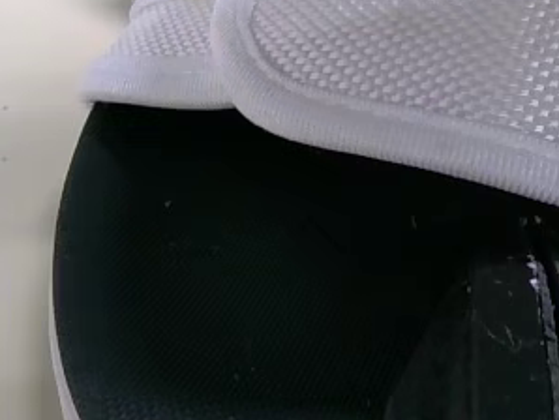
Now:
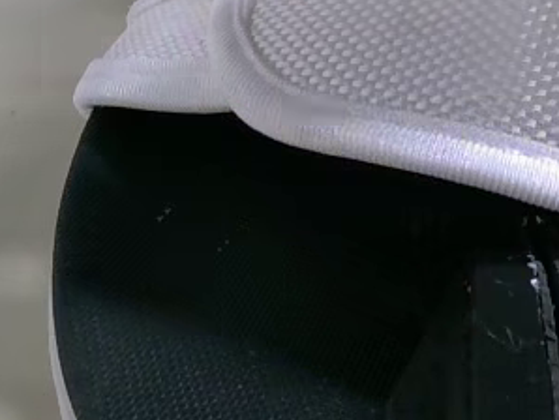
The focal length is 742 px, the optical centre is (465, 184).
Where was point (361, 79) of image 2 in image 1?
[361, 75]
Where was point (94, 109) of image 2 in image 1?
[96, 104]
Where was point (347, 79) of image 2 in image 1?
[348, 75]
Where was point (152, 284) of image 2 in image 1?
[151, 274]
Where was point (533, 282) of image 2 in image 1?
on the gripper
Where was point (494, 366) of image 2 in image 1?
on the gripper
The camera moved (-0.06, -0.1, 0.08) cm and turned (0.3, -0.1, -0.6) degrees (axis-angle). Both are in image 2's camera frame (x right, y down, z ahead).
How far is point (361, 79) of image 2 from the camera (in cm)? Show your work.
In image 1: (361, 75)
Lens distortion: small
Without the rotation = (361, 75) rotated by (-0.3, 0.1, 0.6) degrees = (364, 78)
Parallax in x = 364 - 361 = 3 px, too small to triangulate
Estimated depth: about 8.4 cm
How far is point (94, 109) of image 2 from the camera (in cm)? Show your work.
In image 1: (96, 104)
Lens distortion: small
Without the rotation = (96, 104) rotated by (-0.3, 0.1, 0.6) degrees = (99, 104)
Parallax in x = 99 - 94 = 5 px, too small to triangulate
Estimated depth: about 11.9 cm
